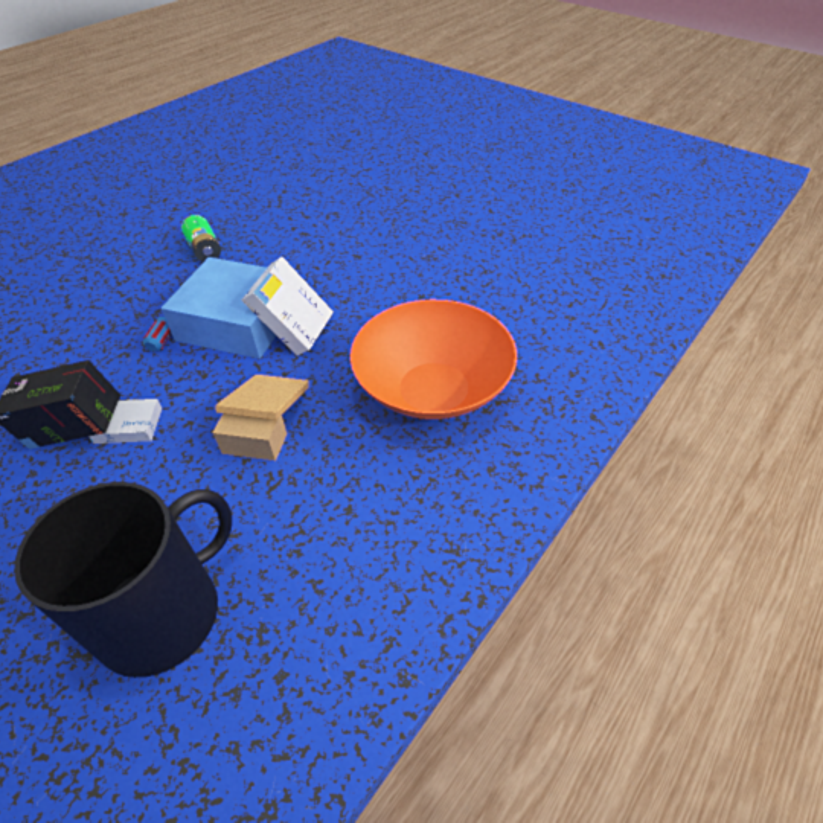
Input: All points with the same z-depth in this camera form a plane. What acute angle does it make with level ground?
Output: ~42°.
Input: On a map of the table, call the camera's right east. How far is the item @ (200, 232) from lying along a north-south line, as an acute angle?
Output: ~25°.
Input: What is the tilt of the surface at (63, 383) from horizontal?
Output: ~13°.
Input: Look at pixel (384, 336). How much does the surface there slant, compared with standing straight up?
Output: ~39°.
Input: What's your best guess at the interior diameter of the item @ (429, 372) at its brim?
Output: ~15.5 cm.
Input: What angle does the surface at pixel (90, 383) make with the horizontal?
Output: ~77°.
